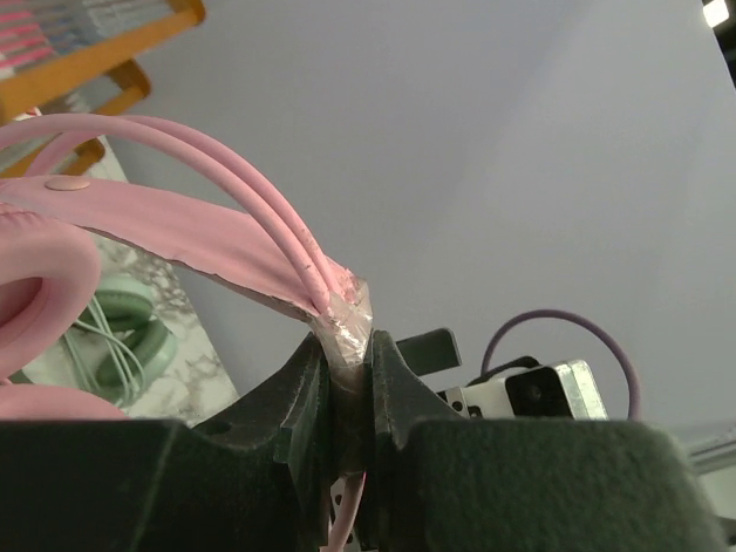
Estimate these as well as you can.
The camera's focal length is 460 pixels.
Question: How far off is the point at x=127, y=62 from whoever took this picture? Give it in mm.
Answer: ~665 mm

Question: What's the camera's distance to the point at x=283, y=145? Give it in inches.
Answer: ~32.0 in

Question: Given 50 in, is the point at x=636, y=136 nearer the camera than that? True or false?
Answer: True

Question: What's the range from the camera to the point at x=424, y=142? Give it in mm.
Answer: ~761 mm

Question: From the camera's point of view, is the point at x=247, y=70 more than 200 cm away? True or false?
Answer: False

